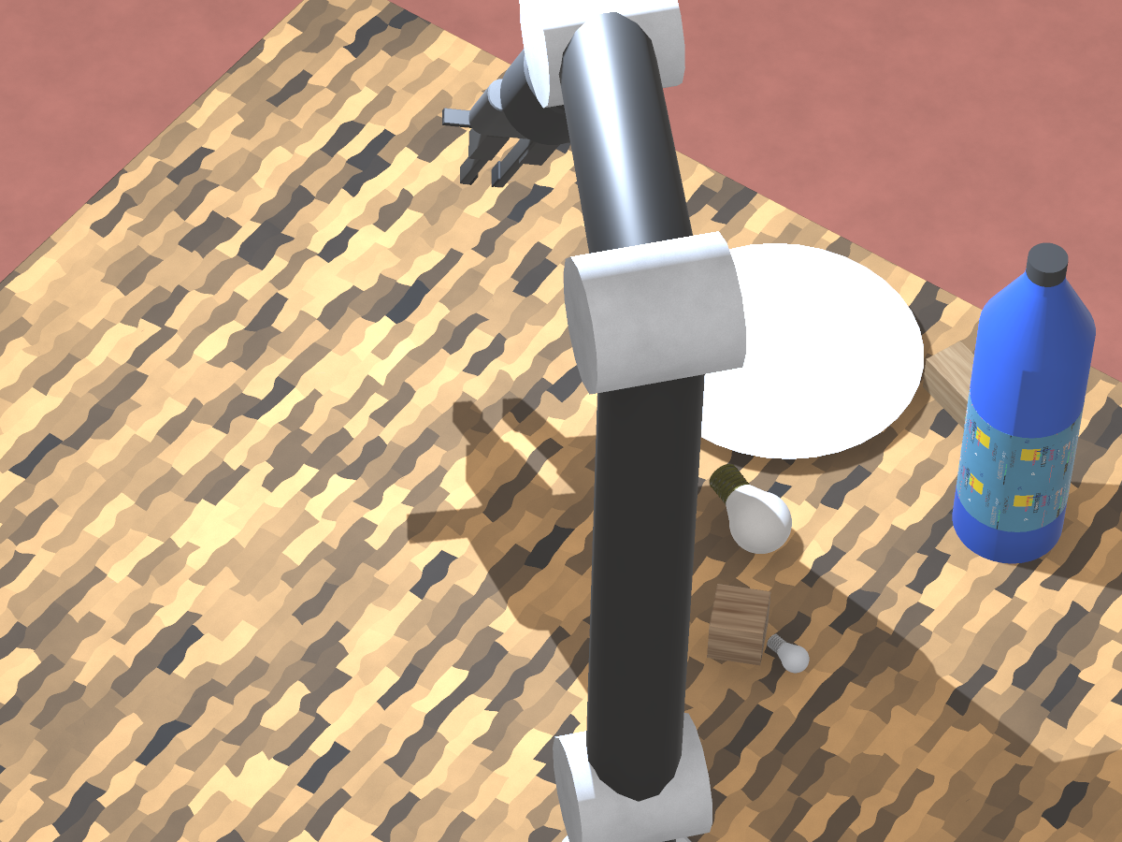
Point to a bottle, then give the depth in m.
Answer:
(1024, 413), 3.239 m

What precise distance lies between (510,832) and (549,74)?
0.625 meters

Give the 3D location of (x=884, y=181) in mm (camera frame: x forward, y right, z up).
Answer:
(4930, 372, 275)

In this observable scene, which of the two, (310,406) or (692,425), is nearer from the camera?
(692,425)

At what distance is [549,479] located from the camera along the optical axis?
11.242 ft

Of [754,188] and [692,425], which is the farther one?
[754,188]

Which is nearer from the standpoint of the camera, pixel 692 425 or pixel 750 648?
pixel 692 425

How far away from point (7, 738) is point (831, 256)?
807 millimetres

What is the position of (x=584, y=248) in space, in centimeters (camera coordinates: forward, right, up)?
(358.7, 2.0, 14.4)

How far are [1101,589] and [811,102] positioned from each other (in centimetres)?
172.6

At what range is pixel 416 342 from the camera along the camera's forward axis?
3517mm

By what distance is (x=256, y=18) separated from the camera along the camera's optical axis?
16.677 ft

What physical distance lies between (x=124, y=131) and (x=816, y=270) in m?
1.592

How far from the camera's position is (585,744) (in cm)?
302.7

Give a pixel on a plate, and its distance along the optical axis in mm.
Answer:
(812, 356), 3509 mm

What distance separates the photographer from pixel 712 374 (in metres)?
3.495

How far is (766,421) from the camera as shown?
3464mm

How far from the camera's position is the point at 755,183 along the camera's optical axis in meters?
4.925

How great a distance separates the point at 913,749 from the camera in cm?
326.3
